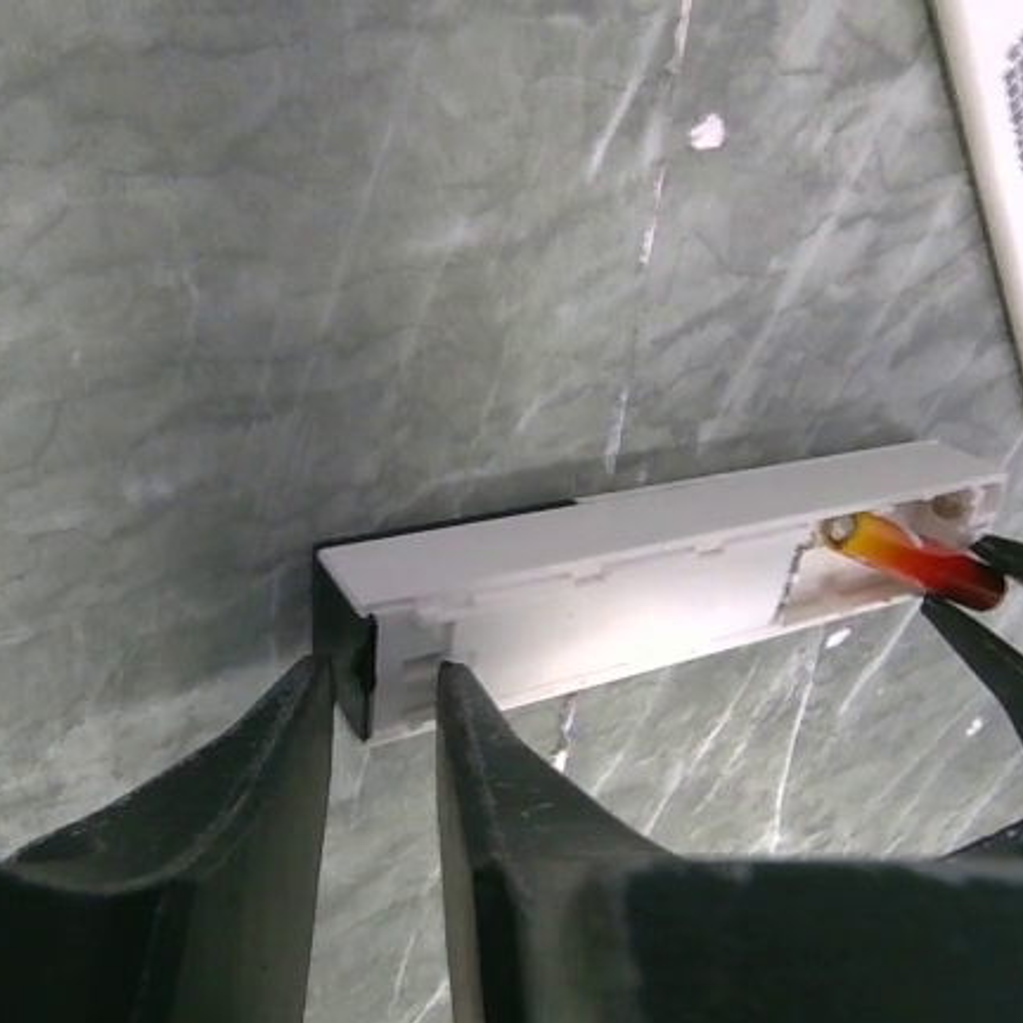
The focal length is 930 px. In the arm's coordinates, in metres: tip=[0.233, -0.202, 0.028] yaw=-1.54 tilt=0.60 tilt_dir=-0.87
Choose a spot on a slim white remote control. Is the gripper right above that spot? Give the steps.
Slim white remote control: pixel (616, 581)
Where the gripper would land: (386, 684)
Offset right in the image ≈ 0.041 m
Offset up in the image ≈ 0.011 m
Image right, in the arm's axes = (cos(yaw), sin(yaw)) = (cos(-1.54), sin(-1.54)) = (0.031, -1.000)
Image up, in the arm's axes = (-sin(yaw), cos(yaw)) = (1.000, 0.031)
Move = offset right * image right + offset up * image up = 0.041 * (0.031, -1.000) + 0.011 * (1.000, 0.031) = (0.012, -0.041) m
Target = tip + move = (0.233, -0.202) + (0.012, -0.041) = (0.245, -0.243) m
Length of the move = sqrt(0.012^2 + (-0.041)^2) = 0.043 m
Lined up (within 0.02 m)? 0.043 >= 0.02, so no
